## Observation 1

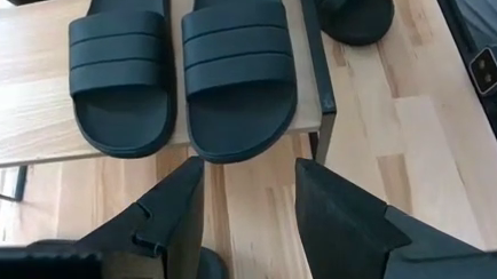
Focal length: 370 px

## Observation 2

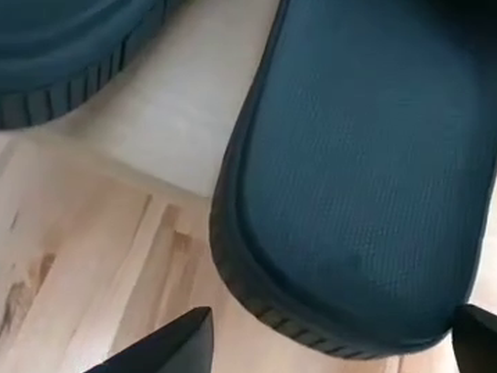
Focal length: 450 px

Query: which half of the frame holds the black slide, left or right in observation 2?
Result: Right
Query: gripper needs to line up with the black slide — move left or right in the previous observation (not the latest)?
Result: Left
